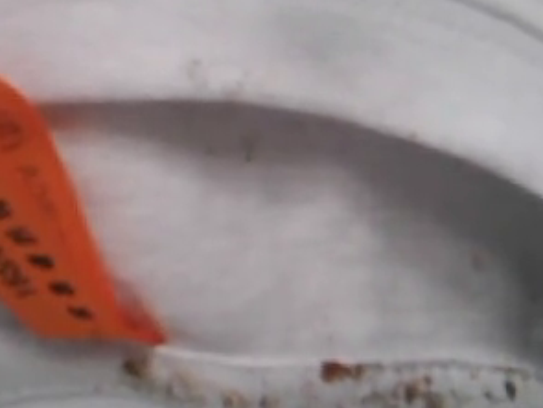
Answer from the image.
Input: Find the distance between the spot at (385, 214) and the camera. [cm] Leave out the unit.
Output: 12.4
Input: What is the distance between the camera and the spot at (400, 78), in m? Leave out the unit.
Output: 0.114
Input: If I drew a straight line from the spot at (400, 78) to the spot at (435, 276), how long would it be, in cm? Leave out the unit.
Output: 2.9
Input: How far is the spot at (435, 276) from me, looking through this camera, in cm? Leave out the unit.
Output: 12.8
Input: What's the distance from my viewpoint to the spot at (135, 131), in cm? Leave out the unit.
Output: 11.6
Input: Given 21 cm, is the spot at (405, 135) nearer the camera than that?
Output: yes
